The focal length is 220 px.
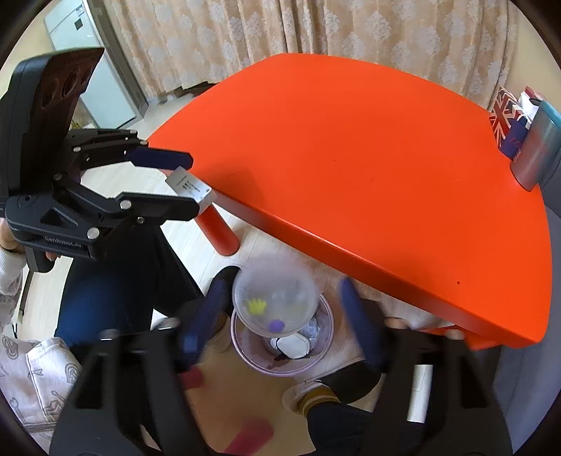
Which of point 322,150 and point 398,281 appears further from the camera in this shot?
point 322,150

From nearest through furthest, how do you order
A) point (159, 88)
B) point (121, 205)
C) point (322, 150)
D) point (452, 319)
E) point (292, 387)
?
point (121, 205)
point (452, 319)
point (322, 150)
point (292, 387)
point (159, 88)

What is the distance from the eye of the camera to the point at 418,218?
0.609 ft

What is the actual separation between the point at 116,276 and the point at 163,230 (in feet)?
2.29

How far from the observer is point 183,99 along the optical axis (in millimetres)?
1558

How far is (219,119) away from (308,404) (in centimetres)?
59.3

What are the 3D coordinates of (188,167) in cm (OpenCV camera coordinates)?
(-8.0, -5.2, 17.3)

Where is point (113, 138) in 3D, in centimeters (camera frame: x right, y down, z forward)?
(-15.0, -8.0, 13.8)

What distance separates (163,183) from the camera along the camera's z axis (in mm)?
963

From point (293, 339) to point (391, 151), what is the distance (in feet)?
1.54

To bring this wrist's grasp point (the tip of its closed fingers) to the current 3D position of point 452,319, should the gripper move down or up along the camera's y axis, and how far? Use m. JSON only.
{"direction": "down", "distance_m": 0.059}

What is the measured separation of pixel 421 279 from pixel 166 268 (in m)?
0.34

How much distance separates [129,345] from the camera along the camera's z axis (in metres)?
0.06

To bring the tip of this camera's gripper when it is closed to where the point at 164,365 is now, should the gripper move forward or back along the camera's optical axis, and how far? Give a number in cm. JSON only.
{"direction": "back", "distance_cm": 7.4}

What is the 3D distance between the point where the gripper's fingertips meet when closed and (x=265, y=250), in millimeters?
595

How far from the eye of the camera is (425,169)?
215 millimetres

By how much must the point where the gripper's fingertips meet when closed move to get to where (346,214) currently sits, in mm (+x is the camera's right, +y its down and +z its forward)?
(63, -49, 71)

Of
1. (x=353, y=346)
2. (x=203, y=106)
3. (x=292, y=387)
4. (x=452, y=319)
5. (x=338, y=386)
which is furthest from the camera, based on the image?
(x=353, y=346)

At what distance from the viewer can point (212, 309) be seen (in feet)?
0.31

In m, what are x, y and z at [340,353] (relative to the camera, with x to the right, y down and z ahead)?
(0.172, 0.358, 0.521)

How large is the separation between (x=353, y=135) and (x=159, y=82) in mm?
2002

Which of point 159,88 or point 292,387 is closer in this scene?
point 292,387

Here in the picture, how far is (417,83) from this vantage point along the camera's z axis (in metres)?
0.34

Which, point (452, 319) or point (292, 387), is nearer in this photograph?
point (452, 319)

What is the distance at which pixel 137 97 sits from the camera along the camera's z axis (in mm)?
1481

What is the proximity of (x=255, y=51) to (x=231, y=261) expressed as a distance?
47.62 inches

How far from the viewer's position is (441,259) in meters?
0.16
